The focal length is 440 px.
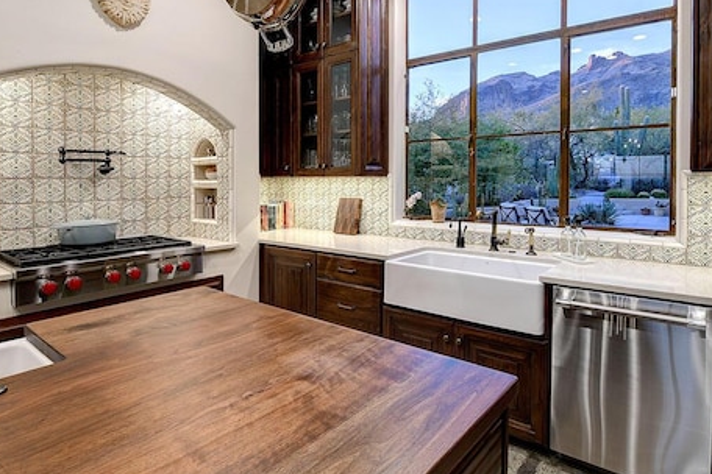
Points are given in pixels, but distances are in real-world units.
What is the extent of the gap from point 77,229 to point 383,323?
2.08 metres

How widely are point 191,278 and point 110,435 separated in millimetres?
2524

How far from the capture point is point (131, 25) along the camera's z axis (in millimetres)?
2915

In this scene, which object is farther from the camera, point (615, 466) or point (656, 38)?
point (656, 38)

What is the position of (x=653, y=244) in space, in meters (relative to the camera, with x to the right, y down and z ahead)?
(1.66, 0.04, 2.30)

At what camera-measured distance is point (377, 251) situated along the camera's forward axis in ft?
9.39

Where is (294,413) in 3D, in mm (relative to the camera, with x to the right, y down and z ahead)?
(-124, 370, 965)

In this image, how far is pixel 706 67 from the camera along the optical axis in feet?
6.24

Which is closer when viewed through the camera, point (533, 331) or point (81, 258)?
point (533, 331)

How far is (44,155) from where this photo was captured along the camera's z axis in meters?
3.21

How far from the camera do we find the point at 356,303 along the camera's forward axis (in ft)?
9.64

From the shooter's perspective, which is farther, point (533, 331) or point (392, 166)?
point (392, 166)

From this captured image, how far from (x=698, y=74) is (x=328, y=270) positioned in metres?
2.41

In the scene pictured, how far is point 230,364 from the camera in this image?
1.23m

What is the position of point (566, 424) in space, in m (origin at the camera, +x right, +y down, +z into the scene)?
(1.02, 0.90, 2.07)

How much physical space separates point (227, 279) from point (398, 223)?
139cm

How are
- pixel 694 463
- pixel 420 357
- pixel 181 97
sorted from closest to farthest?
pixel 420 357 < pixel 694 463 < pixel 181 97

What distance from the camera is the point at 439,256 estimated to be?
9.68ft

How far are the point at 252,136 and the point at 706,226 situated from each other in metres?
3.16

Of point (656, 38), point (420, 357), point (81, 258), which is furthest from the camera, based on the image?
point (81, 258)

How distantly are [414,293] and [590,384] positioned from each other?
1.02 metres

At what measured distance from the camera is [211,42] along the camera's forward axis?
3.33 m

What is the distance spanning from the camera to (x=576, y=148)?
8.63ft
